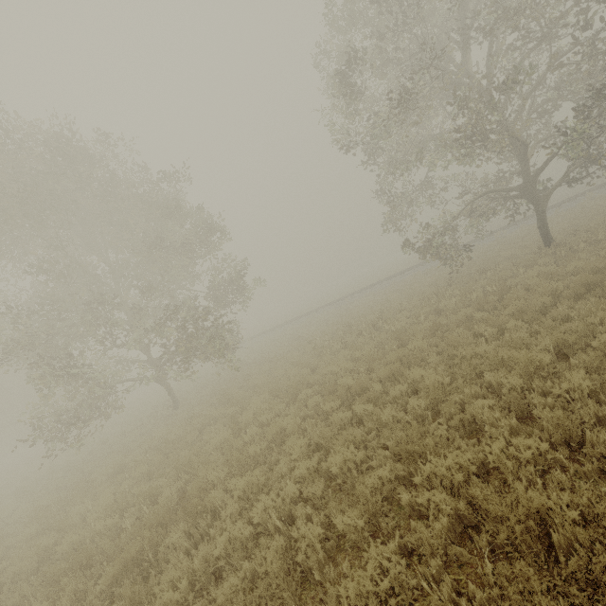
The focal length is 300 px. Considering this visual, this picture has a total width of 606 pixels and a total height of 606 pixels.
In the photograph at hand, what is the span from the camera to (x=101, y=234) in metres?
17.8

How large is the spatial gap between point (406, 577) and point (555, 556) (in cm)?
164

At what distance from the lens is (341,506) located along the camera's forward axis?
16.2 feet

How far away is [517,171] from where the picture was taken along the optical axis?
15.5m

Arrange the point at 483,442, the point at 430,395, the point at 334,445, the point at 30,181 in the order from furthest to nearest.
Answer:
the point at 30,181
the point at 430,395
the point at 334,445
the point at 483,442

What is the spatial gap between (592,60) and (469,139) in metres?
4.62

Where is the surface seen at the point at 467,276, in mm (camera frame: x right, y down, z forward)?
(9336, -1480, 17219)

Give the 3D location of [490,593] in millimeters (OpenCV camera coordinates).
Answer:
(2018, 3132, 3270)

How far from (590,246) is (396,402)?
11447 mm

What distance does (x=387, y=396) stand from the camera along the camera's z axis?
835 cm

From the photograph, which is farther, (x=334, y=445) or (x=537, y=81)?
(x=537, y=81)

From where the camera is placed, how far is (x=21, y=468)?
21.3 metres

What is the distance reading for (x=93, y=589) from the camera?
5.75 metres

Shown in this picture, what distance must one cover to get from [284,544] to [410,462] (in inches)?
94.2

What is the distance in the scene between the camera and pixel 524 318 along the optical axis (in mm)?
8602

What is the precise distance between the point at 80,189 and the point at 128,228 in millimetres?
2675

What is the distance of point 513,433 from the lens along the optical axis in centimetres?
513

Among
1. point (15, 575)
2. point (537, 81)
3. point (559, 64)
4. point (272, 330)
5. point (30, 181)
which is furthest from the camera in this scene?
point (272, 330)

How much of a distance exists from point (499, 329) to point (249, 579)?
28.5 feet

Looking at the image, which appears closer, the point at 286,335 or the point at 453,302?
the point at 453,302

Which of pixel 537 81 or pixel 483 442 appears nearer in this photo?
pixel 483 442

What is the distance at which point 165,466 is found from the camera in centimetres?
1015

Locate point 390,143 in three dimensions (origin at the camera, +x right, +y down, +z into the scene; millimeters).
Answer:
(4593, -8367, 15891)
